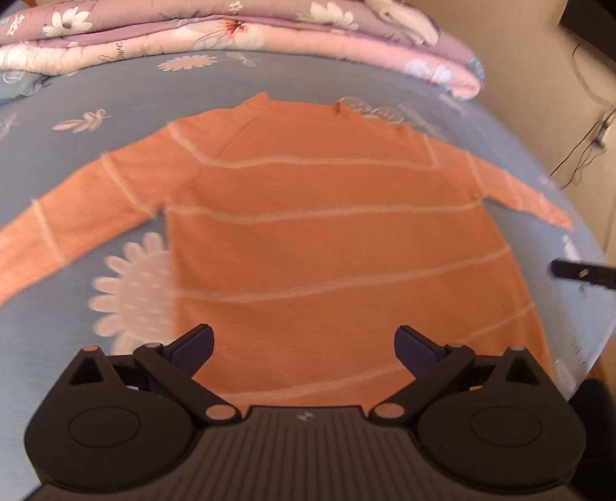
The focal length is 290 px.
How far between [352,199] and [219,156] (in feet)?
0.568

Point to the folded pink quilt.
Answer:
(239, 34)

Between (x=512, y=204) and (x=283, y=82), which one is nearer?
(x=512, y=204)

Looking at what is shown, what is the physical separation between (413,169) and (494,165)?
28.5 centimetres

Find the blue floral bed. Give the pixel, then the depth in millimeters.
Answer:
(77, 308), 205 millimeters

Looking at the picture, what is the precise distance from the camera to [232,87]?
473 mm

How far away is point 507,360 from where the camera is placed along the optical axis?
0.249 ft

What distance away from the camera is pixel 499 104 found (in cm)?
122.9

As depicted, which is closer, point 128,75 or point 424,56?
point 128,75

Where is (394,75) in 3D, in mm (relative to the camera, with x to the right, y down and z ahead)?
(280, -583, 743)

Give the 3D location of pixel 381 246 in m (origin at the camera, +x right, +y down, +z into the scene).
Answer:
(0.083, -0.015, 0.310)

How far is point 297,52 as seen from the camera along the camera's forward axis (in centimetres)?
66.3

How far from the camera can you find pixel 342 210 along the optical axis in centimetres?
32.4

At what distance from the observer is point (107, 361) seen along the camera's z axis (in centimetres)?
7.5

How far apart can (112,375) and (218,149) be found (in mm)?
328

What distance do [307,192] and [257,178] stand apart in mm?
61

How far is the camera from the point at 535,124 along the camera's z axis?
3.426 ft

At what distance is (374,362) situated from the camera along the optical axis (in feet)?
0.784

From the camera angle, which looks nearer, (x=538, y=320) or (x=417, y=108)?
(x=538, y=320)
